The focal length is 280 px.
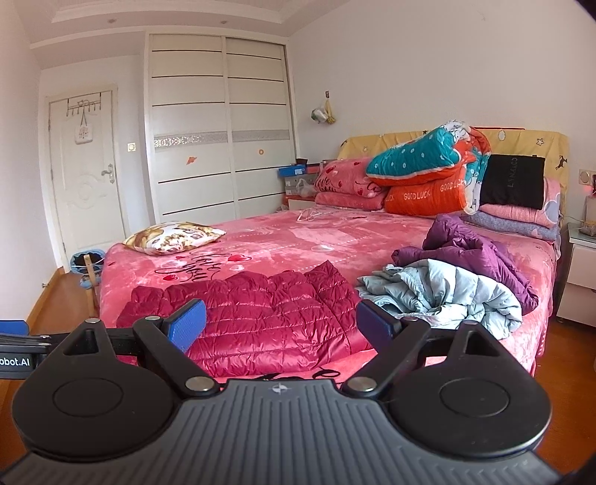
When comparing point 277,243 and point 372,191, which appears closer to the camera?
point 277,243

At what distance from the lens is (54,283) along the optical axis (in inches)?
86.11

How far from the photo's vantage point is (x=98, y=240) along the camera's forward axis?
265.9 cm

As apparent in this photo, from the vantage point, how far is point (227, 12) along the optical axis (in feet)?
6.714

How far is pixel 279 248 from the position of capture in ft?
3.599

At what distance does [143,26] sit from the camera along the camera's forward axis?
189.2cm

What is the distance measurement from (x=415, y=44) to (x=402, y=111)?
603 millimetres

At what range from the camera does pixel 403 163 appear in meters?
1.359

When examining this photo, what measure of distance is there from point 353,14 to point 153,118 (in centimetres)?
219.7

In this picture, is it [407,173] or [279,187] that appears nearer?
[407,173]

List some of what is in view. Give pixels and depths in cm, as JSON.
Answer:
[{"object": "blue jacket", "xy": [447, 295], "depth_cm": 46.9}]

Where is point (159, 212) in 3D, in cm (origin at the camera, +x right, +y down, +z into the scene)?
(-129.5, -29.2, 252.5)

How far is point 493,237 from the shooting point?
0.995 m

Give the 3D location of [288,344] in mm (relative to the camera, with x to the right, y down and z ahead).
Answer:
(-4, 171, 445)

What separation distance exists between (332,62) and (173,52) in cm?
165.9

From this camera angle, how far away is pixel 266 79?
9.281 ft

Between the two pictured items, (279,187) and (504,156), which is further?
(279,187)

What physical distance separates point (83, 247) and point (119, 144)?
1.251 meters
